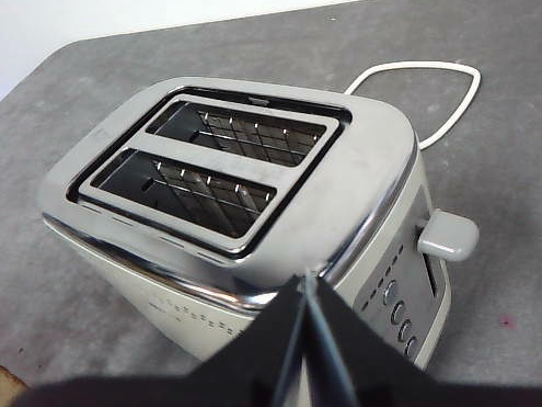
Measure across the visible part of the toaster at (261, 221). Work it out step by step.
True span ≈ 27.2 cm
Edges: (42, 209), (477, 233)
Span in the image = √((477 − 42)² + (233 − 209)²) = 436 px
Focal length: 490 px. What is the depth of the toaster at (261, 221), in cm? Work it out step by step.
Distance from the camera = focal length × true span / span in the image = 490 × 27.2 / 436 = 30.6 cm
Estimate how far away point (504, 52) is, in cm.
58.5
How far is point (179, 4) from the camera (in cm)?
90.6
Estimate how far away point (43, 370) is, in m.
0.47
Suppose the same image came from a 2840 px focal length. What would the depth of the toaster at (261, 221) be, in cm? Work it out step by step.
Distance from the camera = focal length × true span / span in the image = 2840 × 27.2 / 436 = 177.2 cm
